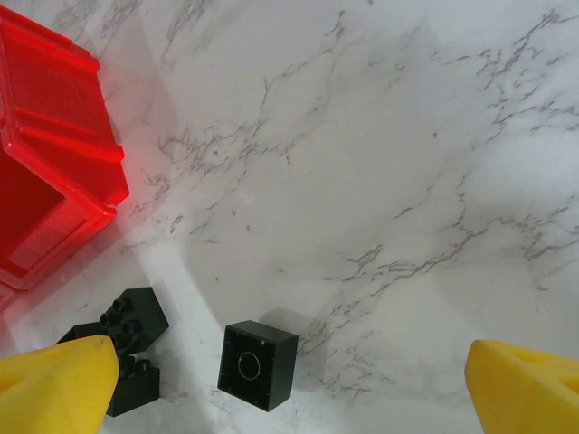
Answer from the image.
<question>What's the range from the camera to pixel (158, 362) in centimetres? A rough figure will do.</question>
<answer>23 cm</answer>
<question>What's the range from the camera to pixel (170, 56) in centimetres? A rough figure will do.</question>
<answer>25 cm</answer>
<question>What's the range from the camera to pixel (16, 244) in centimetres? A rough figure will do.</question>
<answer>25 cm</answer>
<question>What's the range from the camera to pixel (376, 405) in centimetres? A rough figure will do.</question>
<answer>16 cm</answer>
